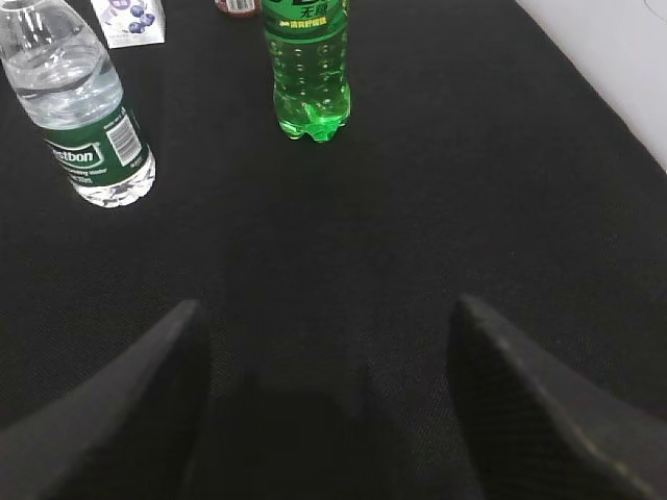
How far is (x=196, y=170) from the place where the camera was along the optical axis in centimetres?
35.6

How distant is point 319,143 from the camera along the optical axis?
372 mm

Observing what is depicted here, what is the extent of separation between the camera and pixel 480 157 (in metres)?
0.36

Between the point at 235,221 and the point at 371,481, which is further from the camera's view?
the point at 235,221

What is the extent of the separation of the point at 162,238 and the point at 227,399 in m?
0.12

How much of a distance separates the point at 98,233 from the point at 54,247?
26 mm

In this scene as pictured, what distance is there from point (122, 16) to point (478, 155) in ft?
1.01

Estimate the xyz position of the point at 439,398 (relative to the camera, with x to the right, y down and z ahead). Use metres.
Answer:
(0.052, 0.085, 0.260)

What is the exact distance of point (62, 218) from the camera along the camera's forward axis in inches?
13.02

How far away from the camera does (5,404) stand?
26.1 centimetres

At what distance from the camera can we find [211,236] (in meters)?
0.32

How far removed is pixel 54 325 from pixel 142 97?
0.20 meters

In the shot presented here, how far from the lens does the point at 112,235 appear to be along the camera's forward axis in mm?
323

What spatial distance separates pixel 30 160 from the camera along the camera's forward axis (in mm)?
360

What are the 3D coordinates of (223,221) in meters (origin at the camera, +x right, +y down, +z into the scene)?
(-0.072, -0.006, 0.330)

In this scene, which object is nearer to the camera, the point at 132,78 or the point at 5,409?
the point at 5,409

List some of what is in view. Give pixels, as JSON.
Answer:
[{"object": "green bottle", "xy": [309, 67]}]
